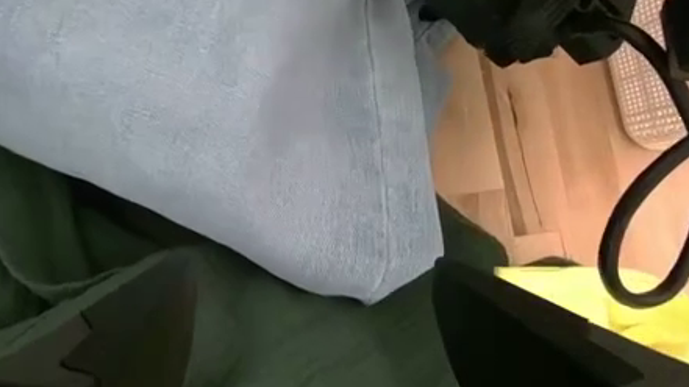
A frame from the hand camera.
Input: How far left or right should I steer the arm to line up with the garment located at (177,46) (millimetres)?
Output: 42 millimetres left
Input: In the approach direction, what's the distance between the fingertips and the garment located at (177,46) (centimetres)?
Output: 7.5 centimetres
